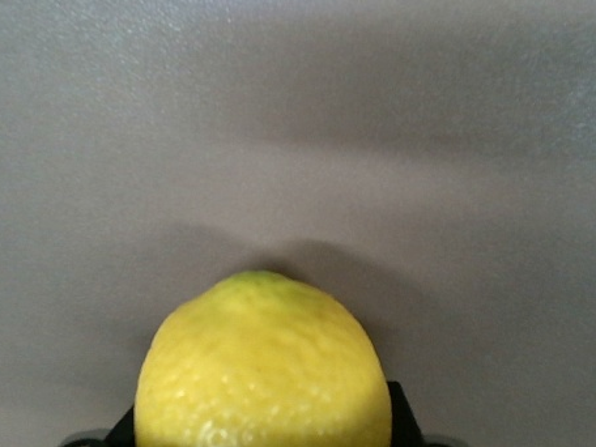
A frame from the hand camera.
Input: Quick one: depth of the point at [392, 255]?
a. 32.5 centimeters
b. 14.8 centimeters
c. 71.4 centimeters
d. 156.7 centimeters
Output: b.
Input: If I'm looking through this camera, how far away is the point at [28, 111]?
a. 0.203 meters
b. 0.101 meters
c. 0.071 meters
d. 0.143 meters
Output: d.
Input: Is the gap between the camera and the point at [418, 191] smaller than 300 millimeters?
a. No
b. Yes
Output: b.
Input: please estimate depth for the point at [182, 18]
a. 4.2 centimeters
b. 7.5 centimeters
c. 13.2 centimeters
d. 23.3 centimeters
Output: c.
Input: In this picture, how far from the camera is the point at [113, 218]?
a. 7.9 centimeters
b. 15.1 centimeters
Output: b.
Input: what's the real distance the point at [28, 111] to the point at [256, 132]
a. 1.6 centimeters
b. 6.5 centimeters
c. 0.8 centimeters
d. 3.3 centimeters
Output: b.
